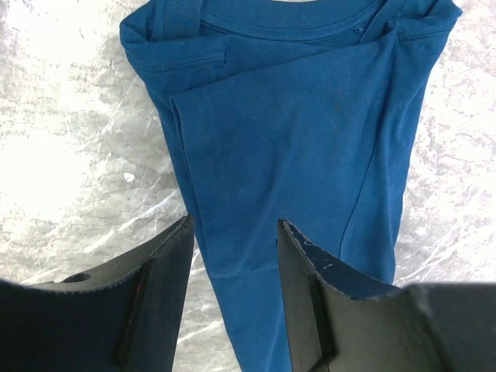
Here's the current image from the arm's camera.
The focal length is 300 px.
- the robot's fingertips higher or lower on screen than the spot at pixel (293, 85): Lower
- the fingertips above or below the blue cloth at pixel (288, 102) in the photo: Below
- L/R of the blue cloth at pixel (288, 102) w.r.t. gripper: Right
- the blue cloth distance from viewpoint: 23.1cm
